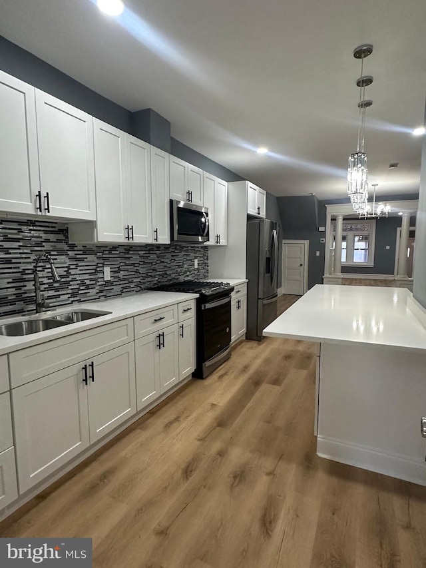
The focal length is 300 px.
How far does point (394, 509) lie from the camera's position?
155cm

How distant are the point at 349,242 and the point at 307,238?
459 centimetres

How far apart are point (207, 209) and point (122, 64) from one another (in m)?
1.66

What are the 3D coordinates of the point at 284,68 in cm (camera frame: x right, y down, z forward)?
(53, -158, 221)

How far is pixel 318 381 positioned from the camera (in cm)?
194

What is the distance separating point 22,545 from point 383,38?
3350 millimetres

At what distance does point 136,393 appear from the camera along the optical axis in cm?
227

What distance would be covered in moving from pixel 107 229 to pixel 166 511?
185cm

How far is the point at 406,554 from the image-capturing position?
132 centimetres

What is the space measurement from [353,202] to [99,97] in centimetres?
237

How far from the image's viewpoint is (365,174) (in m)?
2.32

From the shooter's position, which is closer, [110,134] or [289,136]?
[110,134]

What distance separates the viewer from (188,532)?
1.43 meters

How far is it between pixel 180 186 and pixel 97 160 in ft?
3.71

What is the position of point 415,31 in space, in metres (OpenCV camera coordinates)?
(1.22, -1.53, 1.83)

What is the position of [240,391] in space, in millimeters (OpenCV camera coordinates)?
(260, 1017, 2846)

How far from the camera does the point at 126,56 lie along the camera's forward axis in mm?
2080

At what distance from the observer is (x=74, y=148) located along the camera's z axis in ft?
6.67

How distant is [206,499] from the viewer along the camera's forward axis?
162 centimetres

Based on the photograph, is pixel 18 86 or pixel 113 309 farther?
pixel 113 309

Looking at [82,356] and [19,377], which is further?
[82,356]

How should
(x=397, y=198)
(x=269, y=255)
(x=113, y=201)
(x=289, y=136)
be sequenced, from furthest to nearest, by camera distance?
(x=397, y=198), (x=269, y=255), (x=289, y=136), (x=113, y=201)

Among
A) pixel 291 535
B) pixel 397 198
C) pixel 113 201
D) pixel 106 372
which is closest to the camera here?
pixel 291 535
